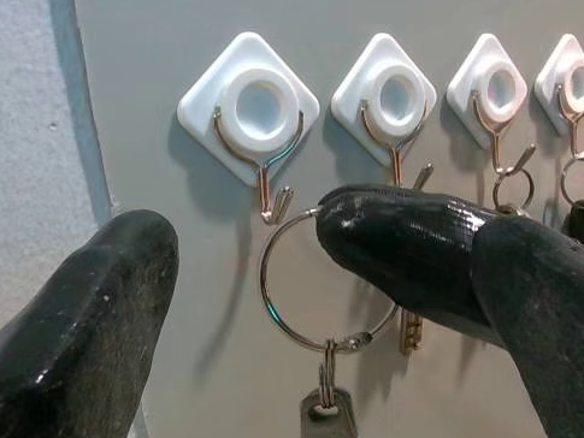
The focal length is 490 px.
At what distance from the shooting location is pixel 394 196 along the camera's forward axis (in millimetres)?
129

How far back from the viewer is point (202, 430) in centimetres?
18.4

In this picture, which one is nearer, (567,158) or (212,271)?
(212,271)

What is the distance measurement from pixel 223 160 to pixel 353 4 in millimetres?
80

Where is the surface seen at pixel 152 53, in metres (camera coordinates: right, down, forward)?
(-0.045, -0.054, 0.157)

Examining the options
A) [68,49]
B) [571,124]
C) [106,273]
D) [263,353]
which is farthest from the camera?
[571,124]

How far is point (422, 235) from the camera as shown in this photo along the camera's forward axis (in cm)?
11.8

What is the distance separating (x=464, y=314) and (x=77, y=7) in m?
0.141

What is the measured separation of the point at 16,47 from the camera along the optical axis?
145 millimetres

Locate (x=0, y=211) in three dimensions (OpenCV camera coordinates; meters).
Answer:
(-0.089, -0.002, 0.150)

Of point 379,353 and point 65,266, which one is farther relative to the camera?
point 379,353

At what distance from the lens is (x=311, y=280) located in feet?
0.642

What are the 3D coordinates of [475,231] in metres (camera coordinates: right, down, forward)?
(0.042, 0.003, 0.112)

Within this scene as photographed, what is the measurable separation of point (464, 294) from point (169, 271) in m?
0.065

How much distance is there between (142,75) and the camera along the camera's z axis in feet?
0.517

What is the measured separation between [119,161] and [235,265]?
0.054m

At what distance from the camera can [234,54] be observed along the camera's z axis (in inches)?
6.50

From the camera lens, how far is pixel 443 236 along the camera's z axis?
0.376ft

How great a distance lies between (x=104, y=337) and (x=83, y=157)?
0.105 m

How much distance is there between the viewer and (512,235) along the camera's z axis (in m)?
0.089

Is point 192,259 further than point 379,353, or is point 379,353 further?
point 379,353

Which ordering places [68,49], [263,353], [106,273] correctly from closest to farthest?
[106,273] < [68,49] < [263,353]

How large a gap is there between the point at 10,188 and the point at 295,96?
97mm
